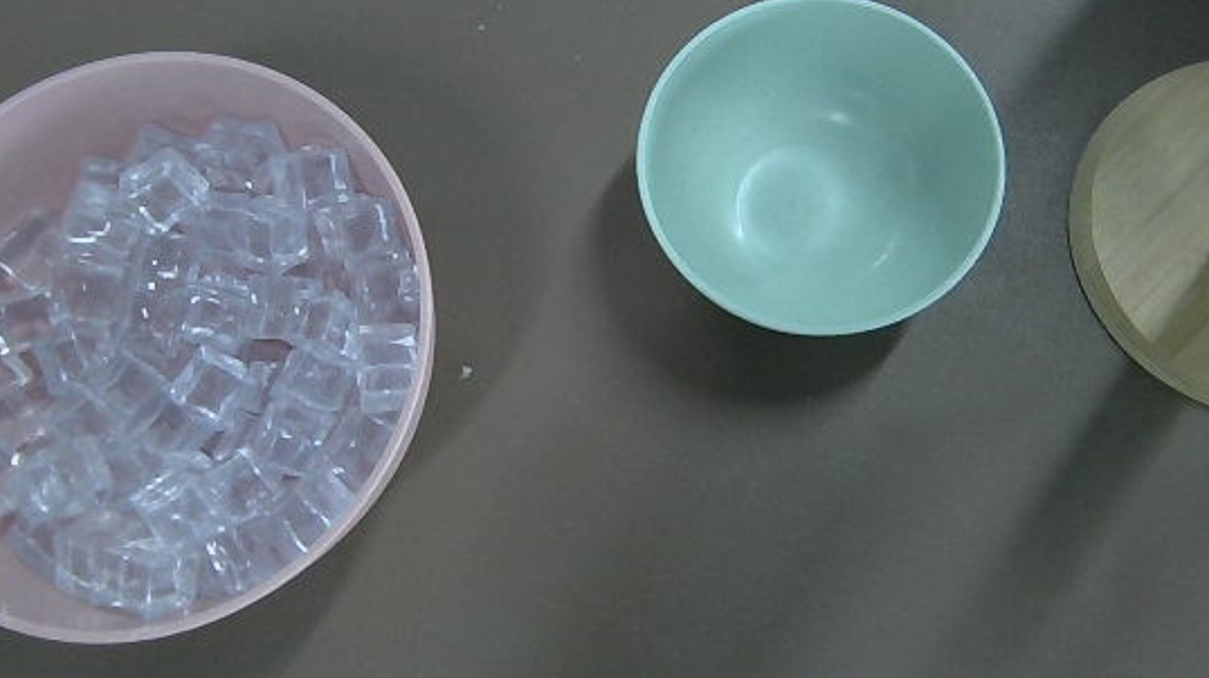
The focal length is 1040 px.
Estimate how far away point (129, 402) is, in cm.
38.3
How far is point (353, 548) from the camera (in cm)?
41.6
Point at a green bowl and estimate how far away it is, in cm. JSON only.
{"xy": [823, 147], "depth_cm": 43.5}
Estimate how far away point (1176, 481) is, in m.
0.402
